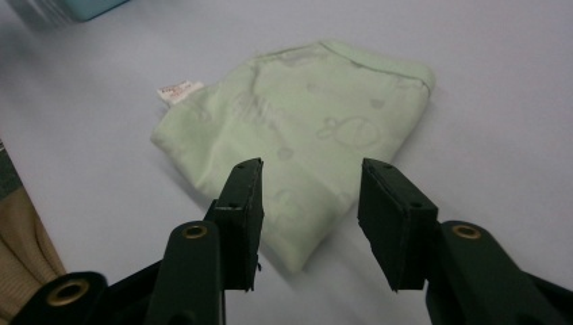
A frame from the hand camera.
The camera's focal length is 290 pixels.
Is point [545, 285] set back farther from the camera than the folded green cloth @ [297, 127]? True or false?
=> false
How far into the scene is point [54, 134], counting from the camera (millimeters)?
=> About 191 mm.
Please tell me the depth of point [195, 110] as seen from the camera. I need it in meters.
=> Around 0.167 m.
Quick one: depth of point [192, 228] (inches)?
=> About 2.7 in from the camera.
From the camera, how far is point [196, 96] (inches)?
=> Depth: 6.7 in.
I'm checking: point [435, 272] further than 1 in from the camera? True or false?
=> true
